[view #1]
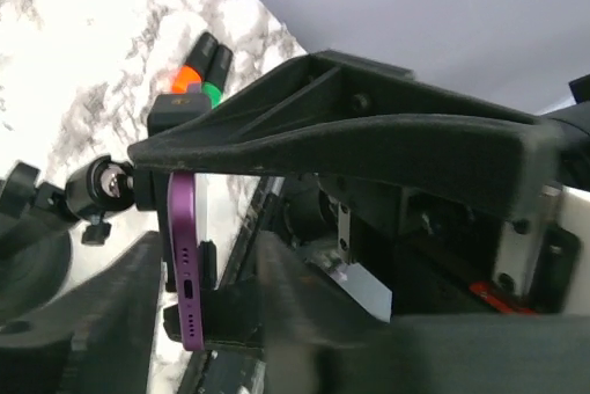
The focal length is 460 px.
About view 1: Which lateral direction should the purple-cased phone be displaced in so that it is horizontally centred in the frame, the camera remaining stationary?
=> right
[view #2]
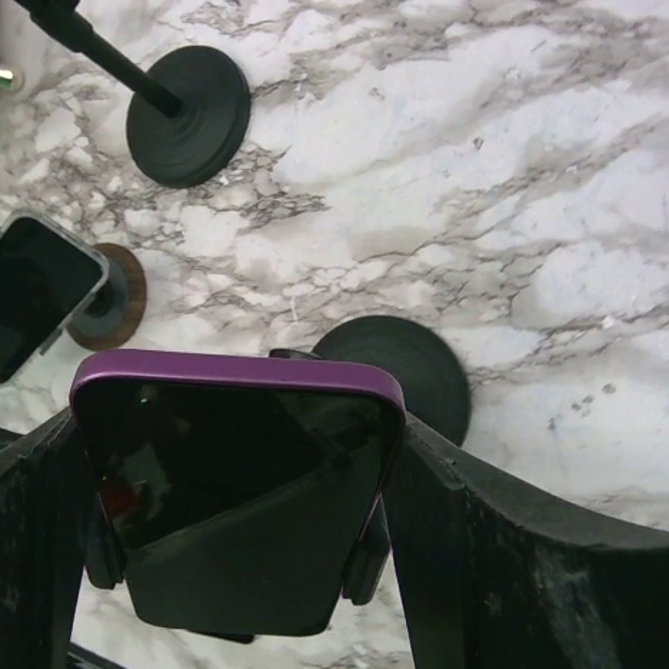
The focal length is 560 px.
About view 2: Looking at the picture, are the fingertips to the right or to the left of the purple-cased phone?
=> right
